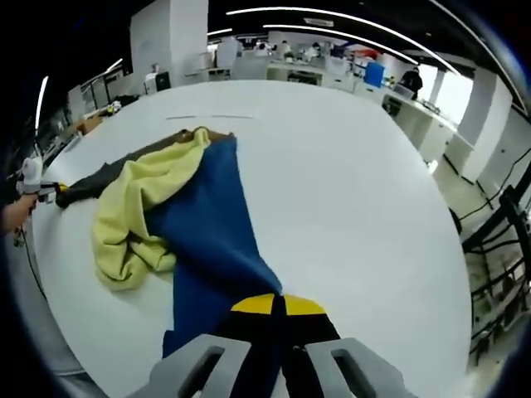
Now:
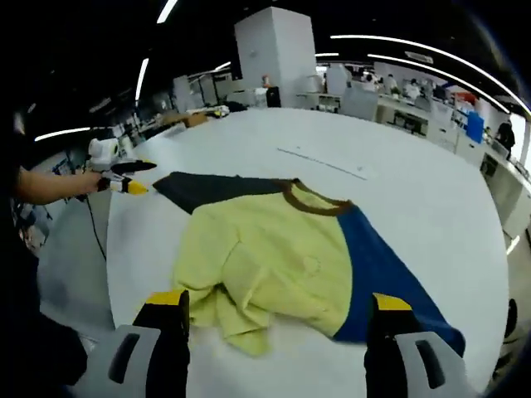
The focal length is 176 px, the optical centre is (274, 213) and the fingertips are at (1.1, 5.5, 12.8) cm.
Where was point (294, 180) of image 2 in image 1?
[182, 131]
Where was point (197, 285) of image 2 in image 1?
[117, 239]
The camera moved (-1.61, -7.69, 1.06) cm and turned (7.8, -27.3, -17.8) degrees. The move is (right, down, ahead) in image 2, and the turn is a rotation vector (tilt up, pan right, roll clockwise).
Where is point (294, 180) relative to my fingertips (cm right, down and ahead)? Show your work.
Match in image 1: (182, 131)
Lens distortion: too large to triangulate
Estimated depth: about 35.5 cm
Right of the camera = (x - centre x) * depth / focal length = (294 - 274) * 35.5 / 176 = 4.0 cm
Down from the camera = (y - centre y) * depth / focal length = (180 - 213) * 35.5 / 176 = -6.7 cm
Offset = (right, down, depth) - fingertips = (4.0, -6.7, 35.5) - (1.1, 5.5, 12.8) = (2.9, -12.2, 22.7) cm
Between the fingers? no
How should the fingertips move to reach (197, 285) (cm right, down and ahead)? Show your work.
Match in image 1: (117, 239)
Lens distortion: too large to triangulate
Estimated depth: about 17.1 cm
Right of the camera: about -8.5 cm
Down from the camera: about 8.0 cm
Offset = (right, down, depth) - fingertips = (-8.5, 8.0, 17.1) - (1.1, 5.5, 12.8) = (-9.6, 2.5, 4.3) cm
Between the fingers? no
